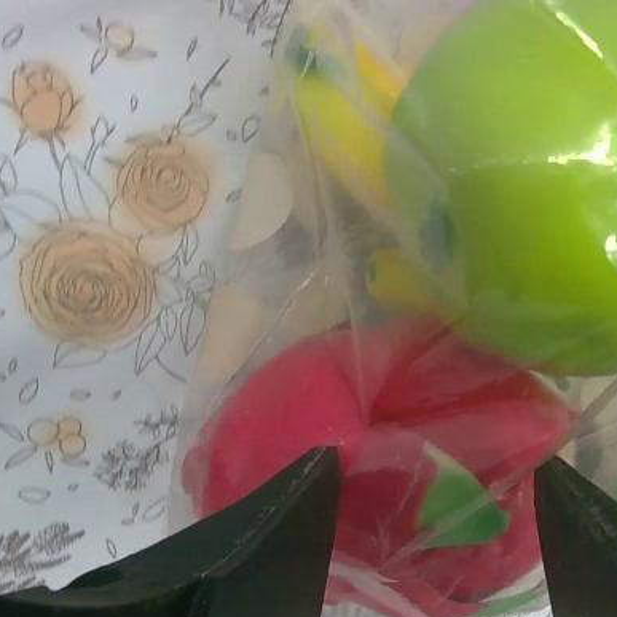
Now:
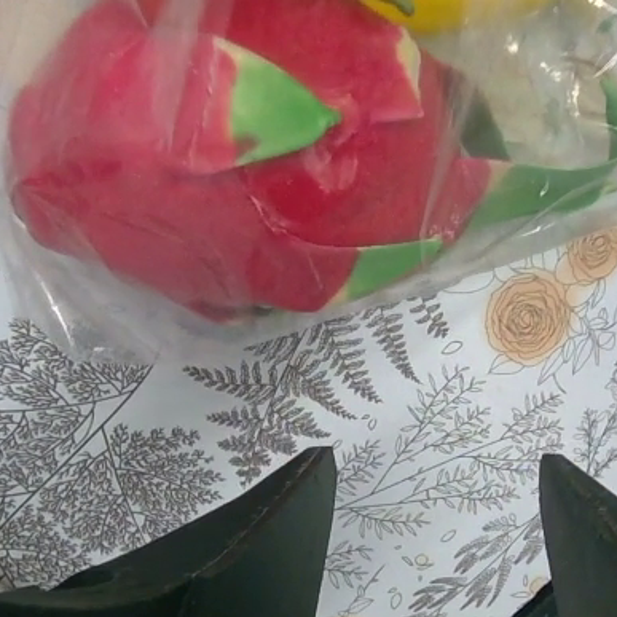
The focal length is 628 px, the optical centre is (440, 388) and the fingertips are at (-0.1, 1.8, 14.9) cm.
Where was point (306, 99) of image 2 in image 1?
[492, 513]
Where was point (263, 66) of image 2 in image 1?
[462, 474]
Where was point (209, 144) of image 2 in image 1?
[398, 527]
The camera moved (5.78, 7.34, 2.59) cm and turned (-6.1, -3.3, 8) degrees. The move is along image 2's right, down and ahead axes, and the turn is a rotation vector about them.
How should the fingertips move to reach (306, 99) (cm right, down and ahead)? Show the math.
Same point in image 1: (492, 513)
Lens distortion: small
With the camera's turn undone = (492, 513) rotated by (6.1, 3.3, -8) degrees = (540, 435)
Shift in y = 435 - 99 = 336 px
Pixels from centre = 435 - 388 = 47 px
Depth = (focal length * move down - pixels from centre * move ahead) / shift = (628 * 7.34 - 47 * 2.59) / 336 = (4609.52 - 121.73) / 336 = 4487.79 / 336 = 13.4 cm
Right of the camera = (x - centre x) * depth / focal length = (306 - 440) * 13.4 / 628 = -2.9 cm
Down from the camera = (y - centre y) * depth / focal length = (99 - 388) * 13.4 / 628 = -6.2 cm
From the fingertips = (right, down, depth) - fingertips = (-2.9, -6.2, 13.4) - (-0.1, 1.8, 14.9) = (-2.8, -8.0, -1.5) cm
If I closed now, would that point be between the fingertips? no
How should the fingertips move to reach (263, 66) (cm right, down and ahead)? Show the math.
Same point in image 1: (462, 474)
Lens distortion: small
With the camera's turn undone = (462, 474) rotated by (6.1, 3.3, -8) degrees = (505, 401)
Shift in y = 401 - 66 = 335 px
Pixels from centre = 401 - 388 = 13 px
Depth = (focal length * move down - pixels from centre * move ahead) / shift = (628 * 7.34 - 13 * 2.59) / 335 = (4609.52 - 33.67) / 335 = 4575.85 / 335 = 13.7 cm
Right of the camera = (x - centre x) * depth / focal length = (263 - 440) * 13.7 / 628 = -3.9 cm
Down from the camera = (y - centre y) * depth / focal length = (66 - 388) * 13.7 / 628 = -7.0 cm
From the fingertips = (right, down, depth) - fingertips = (-3.9, -7.0, 13.7) - (-0.1, 1.8, 14.9) = (-3.8, -8.8, -1.2) cm
If I closed now, would that point be between the fingertips? no
